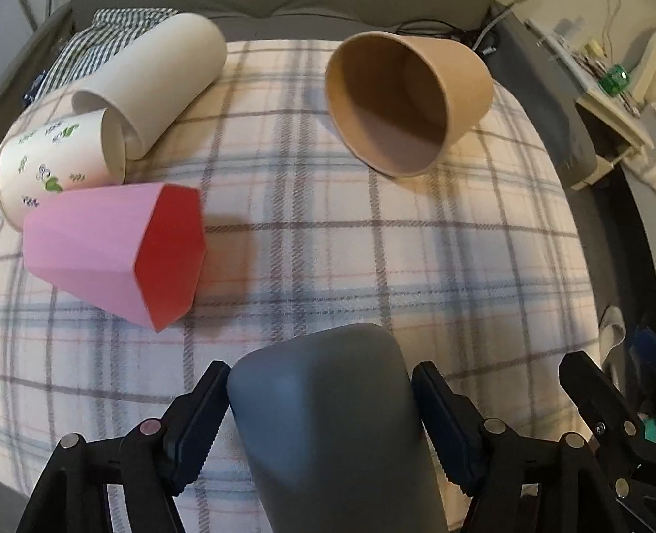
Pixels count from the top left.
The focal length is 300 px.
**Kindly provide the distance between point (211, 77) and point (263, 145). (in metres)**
about 0.073 metres

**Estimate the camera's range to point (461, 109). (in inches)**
about 5.2 inches

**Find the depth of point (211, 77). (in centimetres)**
about 17.7 centimetres

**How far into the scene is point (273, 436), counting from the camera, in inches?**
about 3.2 inches

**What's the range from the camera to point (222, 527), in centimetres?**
about 10.8 centimetres

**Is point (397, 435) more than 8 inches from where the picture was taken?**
no

